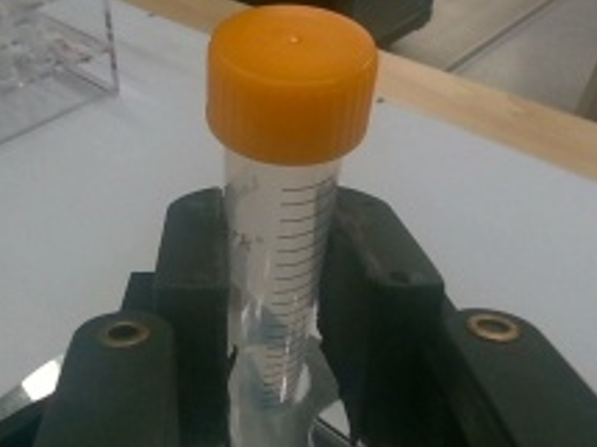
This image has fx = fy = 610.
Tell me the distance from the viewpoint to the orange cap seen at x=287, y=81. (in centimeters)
It's about 6.0 centimeters away.
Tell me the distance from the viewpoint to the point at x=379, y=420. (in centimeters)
It's about 8.1 centimeters away.
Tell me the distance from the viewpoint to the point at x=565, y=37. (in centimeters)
It's about 224.6 centimeters away.
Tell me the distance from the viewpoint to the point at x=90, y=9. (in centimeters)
It's about 46.2 centimeters away.
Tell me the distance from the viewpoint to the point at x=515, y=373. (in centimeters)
It's about 6.6 centimeters away.
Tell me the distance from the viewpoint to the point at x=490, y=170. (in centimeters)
It's about 32.8 centimeters away.
